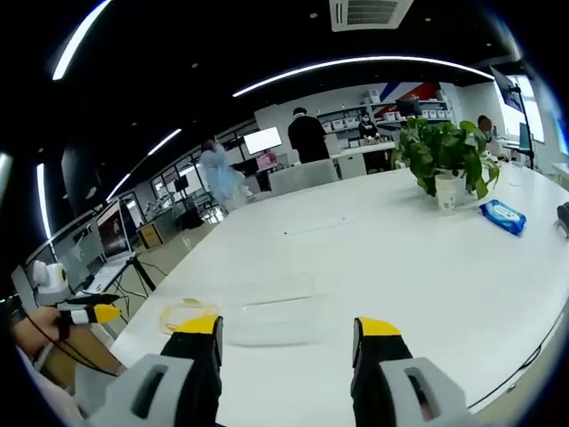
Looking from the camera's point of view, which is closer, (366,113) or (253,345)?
(253,345)

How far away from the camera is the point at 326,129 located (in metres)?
4.04

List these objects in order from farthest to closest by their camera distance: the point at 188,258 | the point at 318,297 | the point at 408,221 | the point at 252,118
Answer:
1. the point at 252,118
2. the point at 188,258
3. the point at 408,221
4. the point at 318,297

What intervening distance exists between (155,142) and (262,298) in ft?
15.92

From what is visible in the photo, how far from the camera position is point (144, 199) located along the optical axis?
184.39 inches

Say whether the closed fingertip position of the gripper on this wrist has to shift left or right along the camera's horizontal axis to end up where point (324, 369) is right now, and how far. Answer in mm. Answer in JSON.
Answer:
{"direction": "right", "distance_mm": 43}

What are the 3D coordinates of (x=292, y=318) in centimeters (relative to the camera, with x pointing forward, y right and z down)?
(31.4, 1.3, 16.6)

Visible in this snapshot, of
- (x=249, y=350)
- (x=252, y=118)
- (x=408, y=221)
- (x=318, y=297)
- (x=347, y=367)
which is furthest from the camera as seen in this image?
(x=252, y=118)

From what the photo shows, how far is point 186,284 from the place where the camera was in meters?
0.54

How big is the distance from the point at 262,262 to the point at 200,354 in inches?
18.33

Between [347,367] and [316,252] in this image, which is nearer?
[347,367]

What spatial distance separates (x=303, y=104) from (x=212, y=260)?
15.127 feet

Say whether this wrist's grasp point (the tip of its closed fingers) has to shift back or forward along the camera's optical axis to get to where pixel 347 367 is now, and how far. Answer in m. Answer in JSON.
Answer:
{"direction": "forward", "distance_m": 0.064}

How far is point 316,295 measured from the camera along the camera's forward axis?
1.143ft

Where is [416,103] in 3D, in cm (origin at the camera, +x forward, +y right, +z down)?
(248.0, 268.3, -254.5)

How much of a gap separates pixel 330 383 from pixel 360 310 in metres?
0.14

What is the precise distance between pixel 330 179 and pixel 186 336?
47.01 inches

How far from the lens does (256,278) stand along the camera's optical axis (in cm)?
46.4

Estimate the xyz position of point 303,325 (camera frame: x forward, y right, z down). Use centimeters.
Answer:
(29.1, 3.1, 16.9)

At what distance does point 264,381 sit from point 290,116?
16.068 ft

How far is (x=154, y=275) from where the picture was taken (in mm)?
2310

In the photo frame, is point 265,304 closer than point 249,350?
No

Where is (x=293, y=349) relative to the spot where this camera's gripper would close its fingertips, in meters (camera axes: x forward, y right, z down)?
(0.123, 0.001, 0.137)

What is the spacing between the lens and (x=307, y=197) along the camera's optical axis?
101.5 centimetres

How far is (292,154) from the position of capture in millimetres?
4196

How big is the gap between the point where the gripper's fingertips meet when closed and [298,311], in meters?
0.22

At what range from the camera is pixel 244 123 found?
14.325ft
